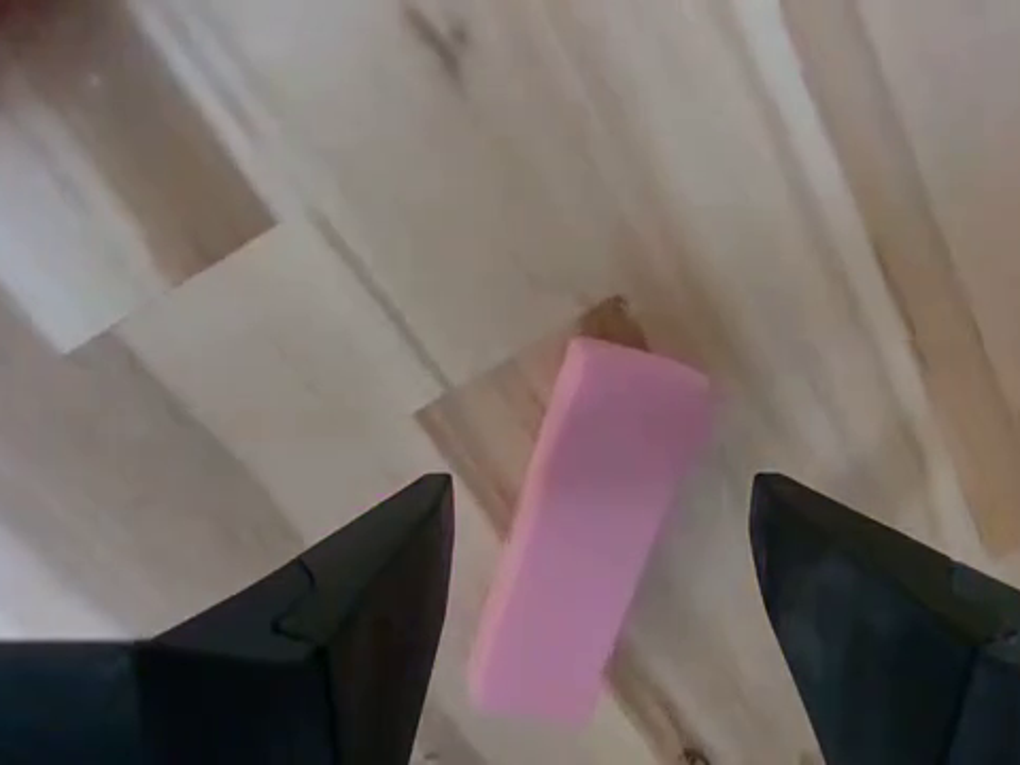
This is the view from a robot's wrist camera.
breadth of the pink block @ (630,413): 2.5 centimeters.
